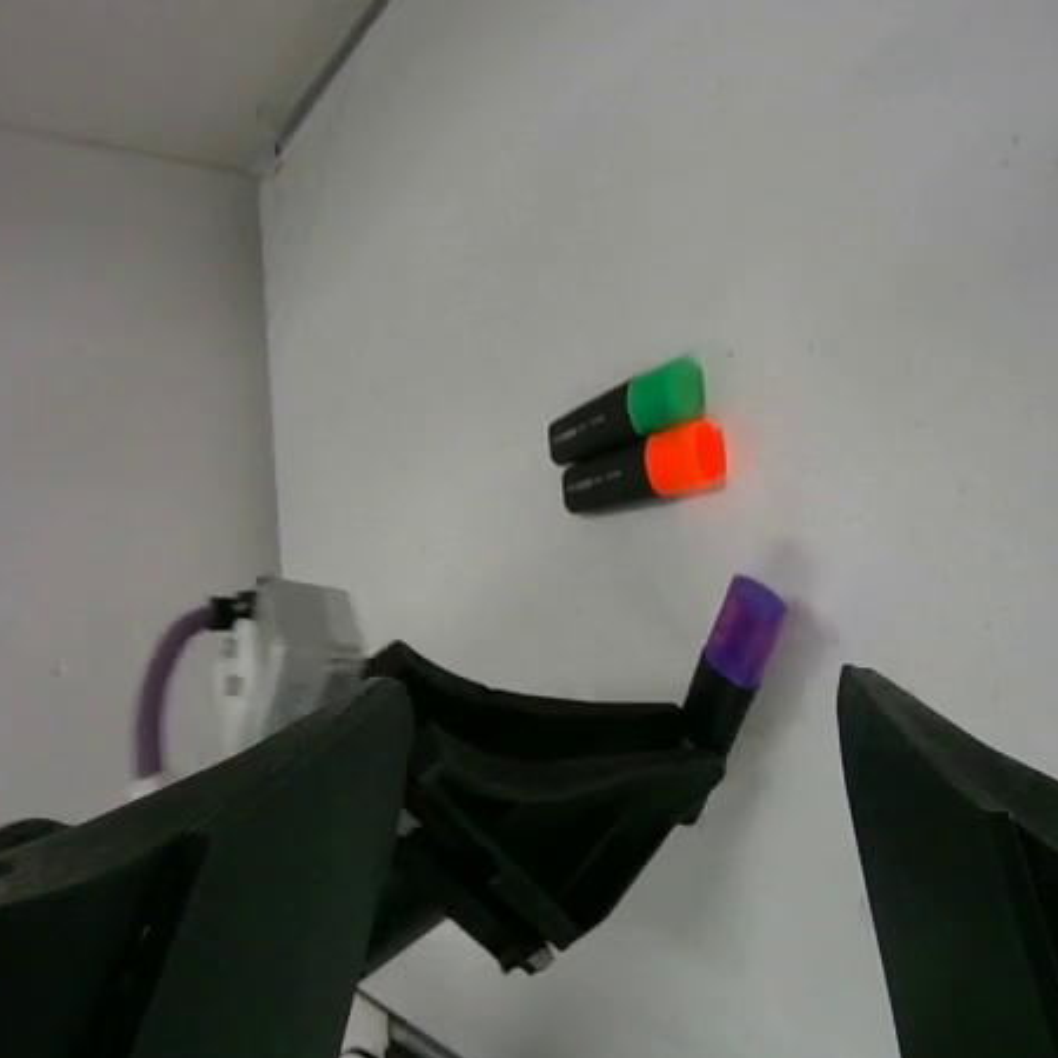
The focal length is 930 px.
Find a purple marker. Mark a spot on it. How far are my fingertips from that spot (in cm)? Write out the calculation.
Where the fingertips would meet: pixel (623, 691), depth ≈ 14.9 cm
Purple marker: pixel (748, 628), depth ≈ 32.8 cm
Forward = object depth - fingertip depth = 32.8 - 14.9 = 17.9 cm
Right of the fingertips ≈ 3.8 cm
Down from the fingertips ≈ 0.1 cm
Distance = sqrt(forward^2 + right^2 + down^2) = sqrt(17.9^2 + 3.8^2 + 0.1^2) = 18.3 cm
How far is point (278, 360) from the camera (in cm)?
81.2
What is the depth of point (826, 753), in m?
0.345
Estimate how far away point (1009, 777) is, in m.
0.097
